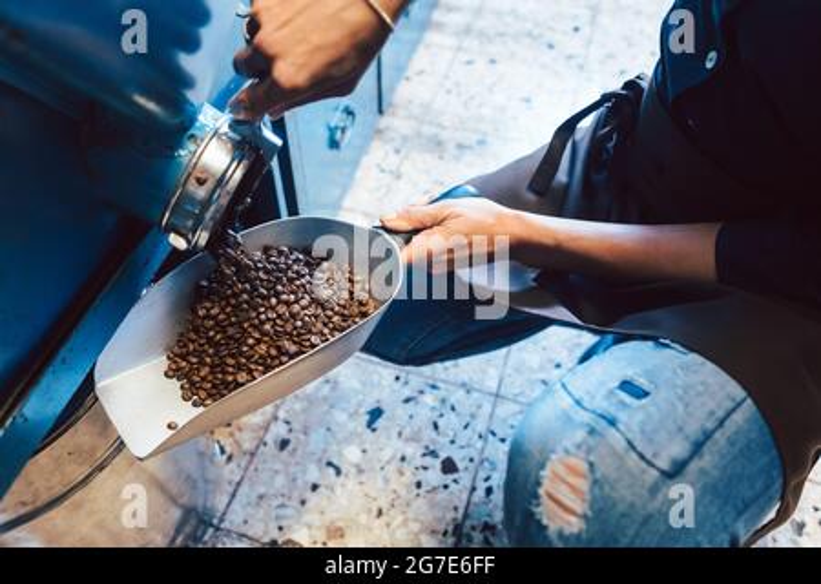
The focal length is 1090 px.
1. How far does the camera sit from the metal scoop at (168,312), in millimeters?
Approx. 843 millimeters
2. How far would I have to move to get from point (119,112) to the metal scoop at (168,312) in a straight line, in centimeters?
Approx. 18.7 centimeters
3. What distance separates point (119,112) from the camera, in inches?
Approx. 28.0 inches
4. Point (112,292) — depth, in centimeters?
Approx. 81.4 centimeters
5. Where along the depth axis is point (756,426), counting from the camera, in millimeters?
Approx. 835 millimeters
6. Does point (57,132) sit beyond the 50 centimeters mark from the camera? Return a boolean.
True
